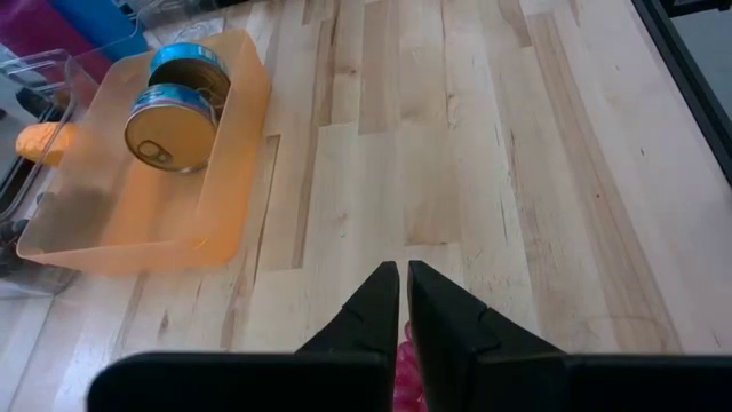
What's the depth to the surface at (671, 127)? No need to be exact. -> About 0.29 meters from the camera.
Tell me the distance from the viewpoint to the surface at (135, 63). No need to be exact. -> Depth: 0.44 meters.
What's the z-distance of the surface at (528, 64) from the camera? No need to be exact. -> It's 0.35 meters away.
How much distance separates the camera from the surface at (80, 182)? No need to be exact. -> Looks like 0.38 meters.
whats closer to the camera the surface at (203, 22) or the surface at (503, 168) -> It's the surface at (503, 168).
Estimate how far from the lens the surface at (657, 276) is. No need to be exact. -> Around 0.24 meters.
